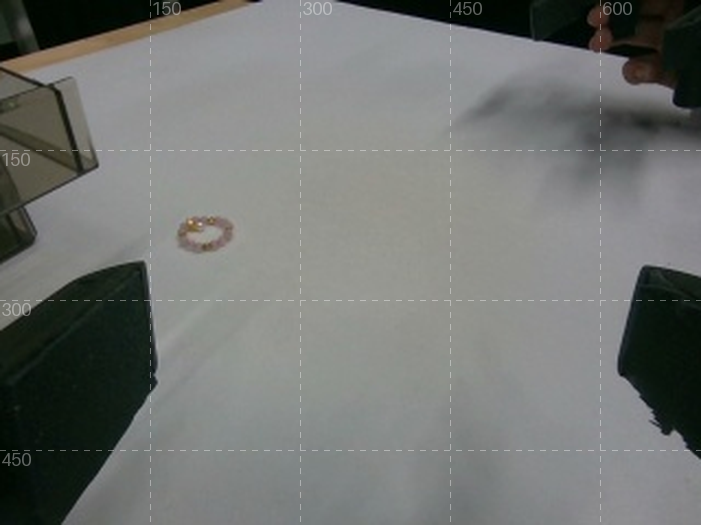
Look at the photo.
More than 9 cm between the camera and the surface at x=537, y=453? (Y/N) Y.
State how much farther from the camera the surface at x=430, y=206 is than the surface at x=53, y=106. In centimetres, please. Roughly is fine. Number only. 13
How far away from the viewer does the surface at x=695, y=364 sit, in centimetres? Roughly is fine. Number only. 7
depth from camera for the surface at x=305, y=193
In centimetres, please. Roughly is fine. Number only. 28
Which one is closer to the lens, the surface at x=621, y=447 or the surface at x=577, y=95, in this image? surface at x=621, y=447
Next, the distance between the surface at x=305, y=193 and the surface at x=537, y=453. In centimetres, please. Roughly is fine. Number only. 18
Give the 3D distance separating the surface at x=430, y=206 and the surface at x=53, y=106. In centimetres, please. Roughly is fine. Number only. 19
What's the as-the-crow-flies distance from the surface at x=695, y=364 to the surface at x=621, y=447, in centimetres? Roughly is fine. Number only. 12
